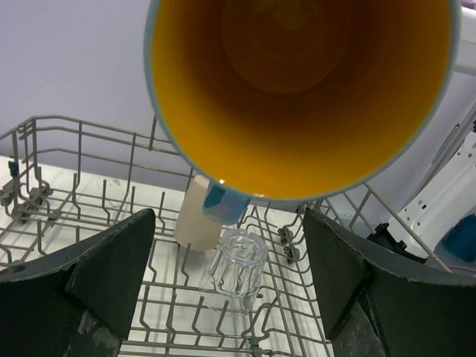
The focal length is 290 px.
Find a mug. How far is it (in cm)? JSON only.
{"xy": [290, 100], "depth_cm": 15.9}
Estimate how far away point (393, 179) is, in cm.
74.0
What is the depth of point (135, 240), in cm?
12.0
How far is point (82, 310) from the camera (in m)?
0.080
